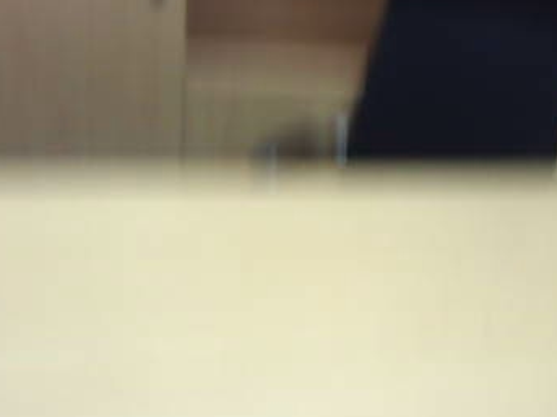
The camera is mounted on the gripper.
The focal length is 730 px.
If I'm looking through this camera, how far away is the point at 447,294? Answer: 29 inches from the camera.
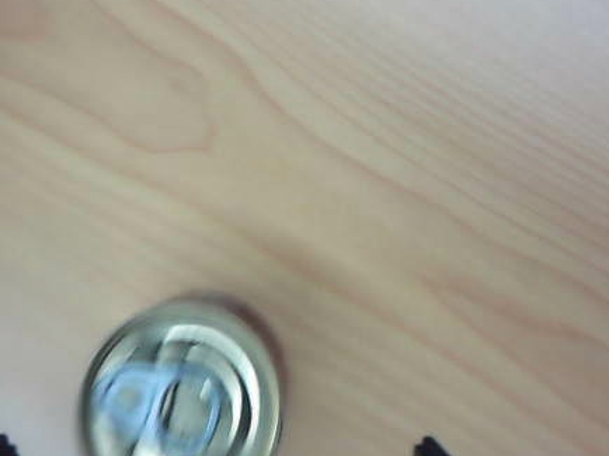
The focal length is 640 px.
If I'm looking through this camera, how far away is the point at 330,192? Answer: 8 inches from the camera.
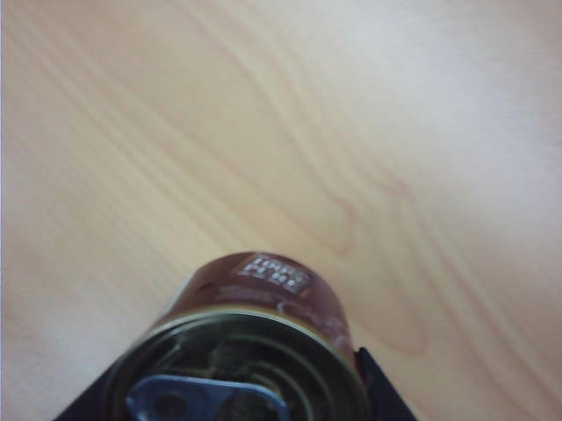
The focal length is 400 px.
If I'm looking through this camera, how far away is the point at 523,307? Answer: 7 inches from the camera.
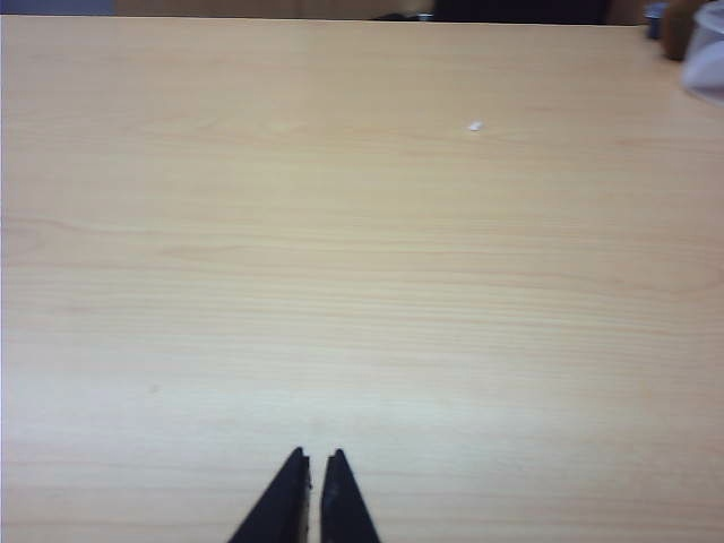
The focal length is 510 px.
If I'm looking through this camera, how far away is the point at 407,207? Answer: 15 inches from the camera.
